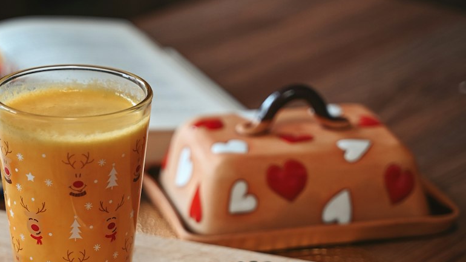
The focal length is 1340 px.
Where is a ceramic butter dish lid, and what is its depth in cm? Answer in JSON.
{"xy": [290, 169], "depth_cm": 71.0}
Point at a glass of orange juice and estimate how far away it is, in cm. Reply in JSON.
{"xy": [72, 181], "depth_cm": 60.9}
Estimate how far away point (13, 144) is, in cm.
61.0
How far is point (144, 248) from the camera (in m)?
0.697
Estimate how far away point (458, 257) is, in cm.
72.6
